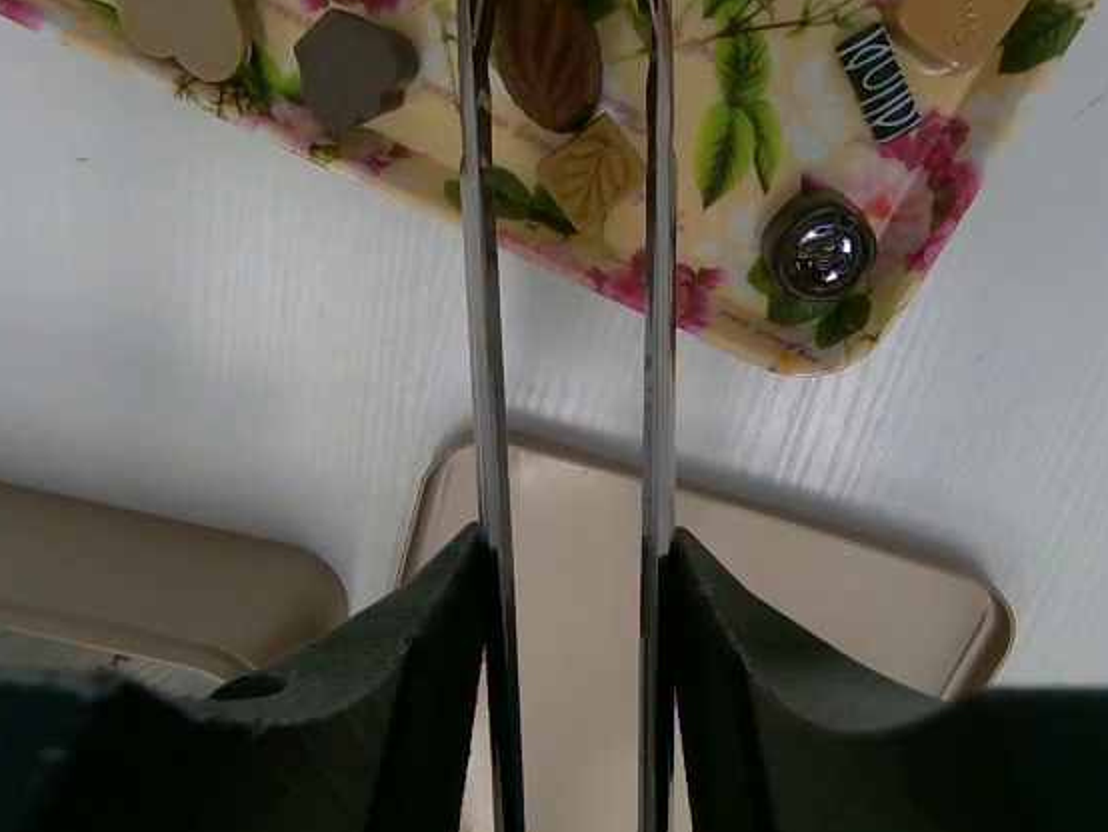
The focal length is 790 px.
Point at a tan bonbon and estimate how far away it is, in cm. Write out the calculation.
Location: (181, 15)
Edges: (121, 24), (247, 24)
Span in the image = 247 - 121 = 126 px
Actual span ≈ 3.0 cm
Distance = focal length * actual span / span in the image = 790 * 3.0 / 126 = 18.8 cm
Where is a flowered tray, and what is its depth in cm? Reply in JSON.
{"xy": [769, 115], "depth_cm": 19.2}
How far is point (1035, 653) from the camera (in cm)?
25.0
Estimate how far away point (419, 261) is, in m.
0.214
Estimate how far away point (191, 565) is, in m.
0.224
